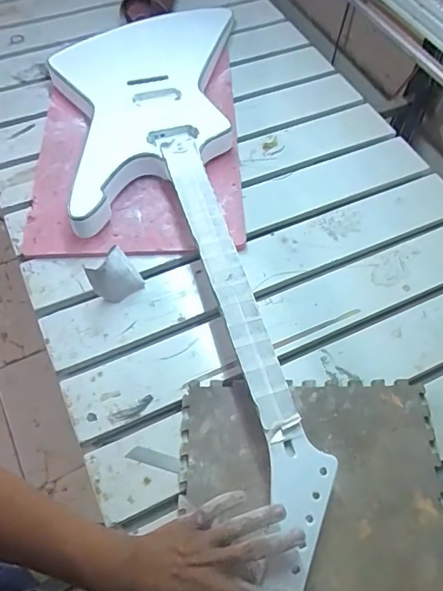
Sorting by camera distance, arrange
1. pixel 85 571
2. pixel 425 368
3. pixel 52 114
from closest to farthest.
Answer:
pixel 85 571 < pixel 425 368 < pixel 52 114

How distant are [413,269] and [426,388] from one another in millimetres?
192

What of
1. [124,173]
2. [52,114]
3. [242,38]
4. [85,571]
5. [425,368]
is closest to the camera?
[85,571]

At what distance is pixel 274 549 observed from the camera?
0.46m

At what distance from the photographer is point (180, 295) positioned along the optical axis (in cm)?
69.4

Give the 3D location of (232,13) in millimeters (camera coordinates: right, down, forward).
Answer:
(24, -601, 1056)

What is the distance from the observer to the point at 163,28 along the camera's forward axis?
97.3 cm

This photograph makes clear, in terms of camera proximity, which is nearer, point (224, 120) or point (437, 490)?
point (437, 490)

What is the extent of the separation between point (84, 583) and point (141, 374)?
257mm

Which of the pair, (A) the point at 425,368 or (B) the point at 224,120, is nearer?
(A) the point at 425,368

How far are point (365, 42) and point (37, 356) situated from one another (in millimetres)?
1235

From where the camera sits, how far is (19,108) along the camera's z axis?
906 millimetres

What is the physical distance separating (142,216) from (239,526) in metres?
0.47

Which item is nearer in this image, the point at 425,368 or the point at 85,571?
the point at 85,571

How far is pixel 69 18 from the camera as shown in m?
1.08

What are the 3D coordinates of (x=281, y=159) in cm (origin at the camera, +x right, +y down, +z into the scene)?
(10.5, -23.6, 84.7)

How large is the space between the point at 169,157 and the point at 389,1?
0.46 m

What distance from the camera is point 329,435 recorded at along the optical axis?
0.57m

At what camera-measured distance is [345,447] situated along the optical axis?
566mm

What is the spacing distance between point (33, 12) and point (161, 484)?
3.355ft

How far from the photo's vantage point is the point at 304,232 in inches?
30.00

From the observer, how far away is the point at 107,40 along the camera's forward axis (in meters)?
0.95

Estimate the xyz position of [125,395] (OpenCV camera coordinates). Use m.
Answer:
(-0.122, 0.128, 0.613)
